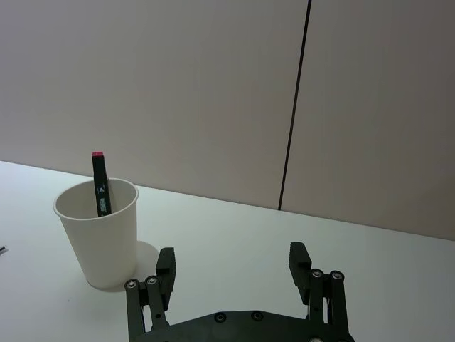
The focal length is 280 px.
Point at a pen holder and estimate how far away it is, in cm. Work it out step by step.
Location: (99, 232)
Opposite edges: (67, 233), (136, 233)
Apparent size = 136 - 67 = 69 px
Physical size ≈ 7.3 cm
Depth = focal length * physical size / apparent size = 280 * 7.3 / 69 = 29.6 cm
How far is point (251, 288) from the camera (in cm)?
35.5
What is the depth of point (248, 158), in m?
0.479
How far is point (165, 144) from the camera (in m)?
0.510
